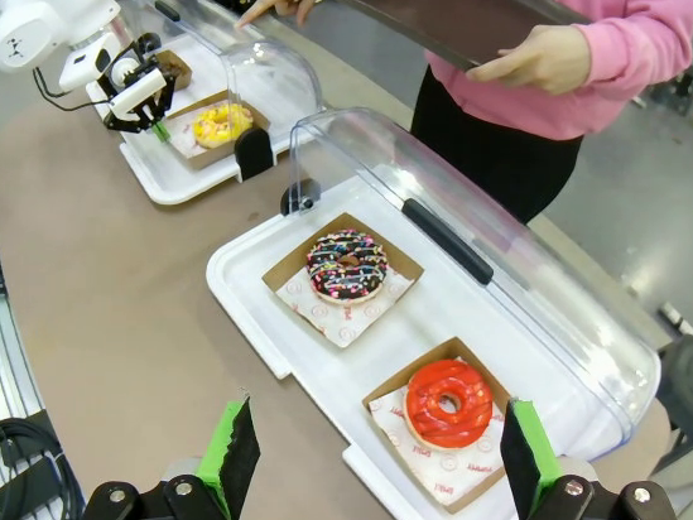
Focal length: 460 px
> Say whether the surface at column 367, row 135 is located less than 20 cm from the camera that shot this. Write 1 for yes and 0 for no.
0
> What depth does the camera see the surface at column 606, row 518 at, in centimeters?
7.6 cm
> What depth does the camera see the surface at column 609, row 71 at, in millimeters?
402 mm
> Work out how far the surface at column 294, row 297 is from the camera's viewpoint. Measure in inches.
20.8 in
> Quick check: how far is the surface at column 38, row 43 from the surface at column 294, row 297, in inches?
18.4 in
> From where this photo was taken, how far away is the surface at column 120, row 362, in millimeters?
477 mm
